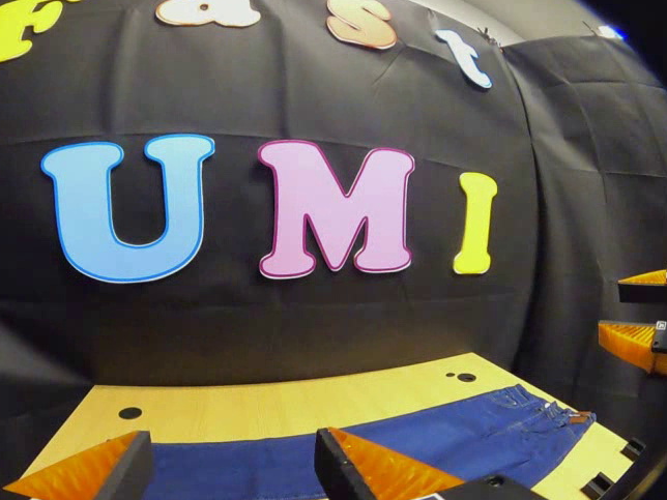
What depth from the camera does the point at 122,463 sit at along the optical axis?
7.8 cm

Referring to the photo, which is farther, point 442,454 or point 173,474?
point 442,454

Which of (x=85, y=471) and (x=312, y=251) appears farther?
(x=312, y=251)

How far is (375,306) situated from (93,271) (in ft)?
1.885

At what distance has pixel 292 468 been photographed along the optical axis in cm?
39.4

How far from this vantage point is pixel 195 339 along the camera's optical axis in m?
0.580

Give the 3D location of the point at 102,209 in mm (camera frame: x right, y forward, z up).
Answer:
(-381, 456, 89)

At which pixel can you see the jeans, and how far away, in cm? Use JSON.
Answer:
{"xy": [273, 468], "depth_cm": 38.9}

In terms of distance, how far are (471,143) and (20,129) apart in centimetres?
95.8

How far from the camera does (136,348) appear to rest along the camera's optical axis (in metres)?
0.537

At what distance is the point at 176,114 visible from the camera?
0.489 metres

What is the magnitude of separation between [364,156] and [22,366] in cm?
87.6

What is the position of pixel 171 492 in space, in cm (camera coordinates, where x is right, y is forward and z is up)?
(-19.1, 29.7, -37.9)

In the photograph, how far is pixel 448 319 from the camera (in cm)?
79.8

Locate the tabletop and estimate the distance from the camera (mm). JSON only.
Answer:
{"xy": [273, 407], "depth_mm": 568}

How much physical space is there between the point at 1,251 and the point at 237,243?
46.9cm

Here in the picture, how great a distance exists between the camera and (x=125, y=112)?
1.472ft

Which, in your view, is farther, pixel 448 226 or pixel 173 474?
pixel 448 226

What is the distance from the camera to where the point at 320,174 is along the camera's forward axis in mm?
603
